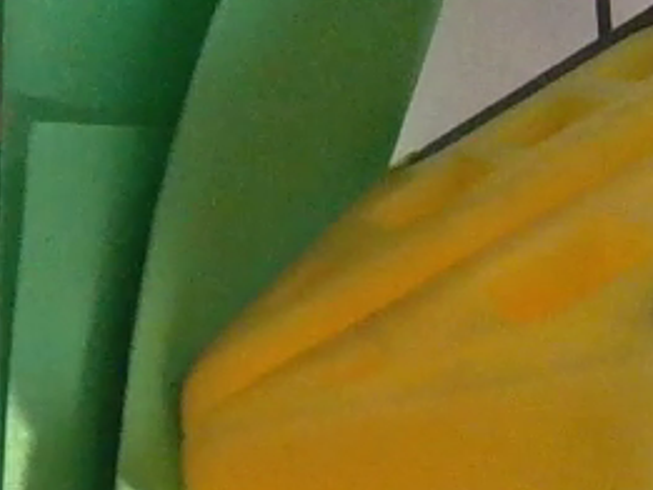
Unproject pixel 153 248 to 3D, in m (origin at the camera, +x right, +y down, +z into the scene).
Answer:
(-0.013, 0.000, 0.075)

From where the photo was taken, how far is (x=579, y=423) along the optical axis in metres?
0.051

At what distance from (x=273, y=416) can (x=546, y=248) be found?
0.82 inches

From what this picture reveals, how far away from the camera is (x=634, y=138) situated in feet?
0.257

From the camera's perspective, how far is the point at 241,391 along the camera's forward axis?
71mm

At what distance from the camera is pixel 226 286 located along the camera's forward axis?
0.080m

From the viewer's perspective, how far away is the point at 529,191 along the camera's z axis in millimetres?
77

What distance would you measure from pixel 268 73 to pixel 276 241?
0.014 meters

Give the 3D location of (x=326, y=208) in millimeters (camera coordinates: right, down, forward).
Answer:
(0, -3, 89)

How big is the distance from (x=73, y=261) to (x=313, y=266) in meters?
0.021

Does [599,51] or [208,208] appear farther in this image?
[599,51]

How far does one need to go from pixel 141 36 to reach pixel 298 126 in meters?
0.017

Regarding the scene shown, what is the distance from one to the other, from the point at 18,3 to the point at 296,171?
2.7cm

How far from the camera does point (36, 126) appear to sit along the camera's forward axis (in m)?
0.072

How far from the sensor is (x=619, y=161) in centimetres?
7.8

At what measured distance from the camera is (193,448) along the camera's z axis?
7.0cm

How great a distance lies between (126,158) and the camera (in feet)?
0.246

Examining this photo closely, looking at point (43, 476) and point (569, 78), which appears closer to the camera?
point (43, 476)

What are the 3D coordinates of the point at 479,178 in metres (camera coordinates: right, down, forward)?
(0.013, -0.005, 0.085)

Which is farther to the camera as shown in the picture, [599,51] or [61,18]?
[599,51]
